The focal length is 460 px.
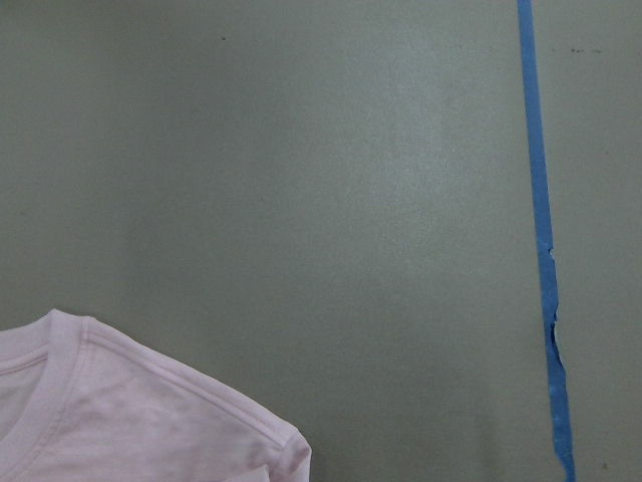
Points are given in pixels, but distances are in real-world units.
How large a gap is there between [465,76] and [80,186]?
267 mm

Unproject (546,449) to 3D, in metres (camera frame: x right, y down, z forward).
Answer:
(0.121, 0.113, 0.250)

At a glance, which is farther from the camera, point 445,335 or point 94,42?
point 94,42

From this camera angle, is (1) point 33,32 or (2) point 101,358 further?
(1) point 33,32

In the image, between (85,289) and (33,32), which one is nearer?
(85,289)

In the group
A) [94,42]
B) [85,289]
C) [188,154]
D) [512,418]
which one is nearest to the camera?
[512,418]

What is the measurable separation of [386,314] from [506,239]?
0.290 feet

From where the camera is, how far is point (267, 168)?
0.301 metres

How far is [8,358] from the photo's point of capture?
266 mm

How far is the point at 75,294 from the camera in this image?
10.93 inches

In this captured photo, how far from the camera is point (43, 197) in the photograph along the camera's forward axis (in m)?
0.296

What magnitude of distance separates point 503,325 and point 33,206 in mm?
298

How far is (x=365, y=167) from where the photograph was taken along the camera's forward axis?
0.301m

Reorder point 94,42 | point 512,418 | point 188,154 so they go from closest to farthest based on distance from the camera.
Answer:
point 512,418, point 188,154, point 94,42

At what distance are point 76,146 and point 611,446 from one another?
14.50 inches

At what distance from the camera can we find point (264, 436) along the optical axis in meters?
0.246

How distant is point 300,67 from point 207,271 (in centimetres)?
15.6

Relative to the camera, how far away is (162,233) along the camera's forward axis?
0.289m

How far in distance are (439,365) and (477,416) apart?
33mm

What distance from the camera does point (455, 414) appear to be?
25.6 cm

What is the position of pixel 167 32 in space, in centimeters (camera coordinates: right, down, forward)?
(-11.2, -14.9, 33.4)

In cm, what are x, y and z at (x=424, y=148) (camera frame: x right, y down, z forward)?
(6.7, -6.0, 30.5)

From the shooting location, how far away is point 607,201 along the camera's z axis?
293mm
